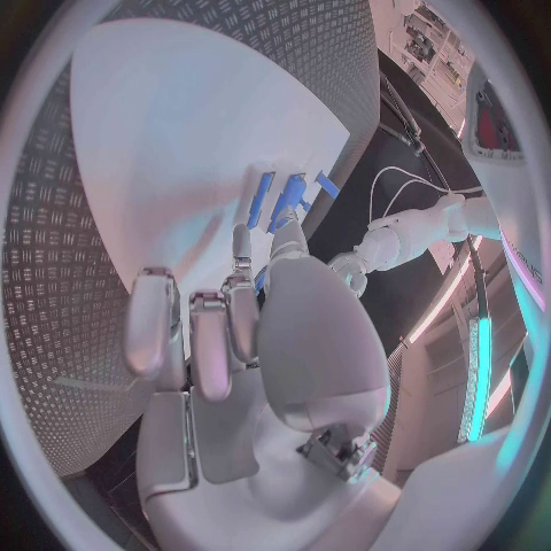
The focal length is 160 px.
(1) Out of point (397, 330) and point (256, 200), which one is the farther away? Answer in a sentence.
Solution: That's point (397, 330).
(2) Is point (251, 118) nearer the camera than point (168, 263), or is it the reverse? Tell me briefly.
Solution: Going with point (251, 118).
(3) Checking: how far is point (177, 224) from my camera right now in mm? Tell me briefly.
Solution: Estimated at 92 mm.
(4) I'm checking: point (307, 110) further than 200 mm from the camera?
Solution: no
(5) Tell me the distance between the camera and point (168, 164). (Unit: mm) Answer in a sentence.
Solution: The depth is 63 mm.
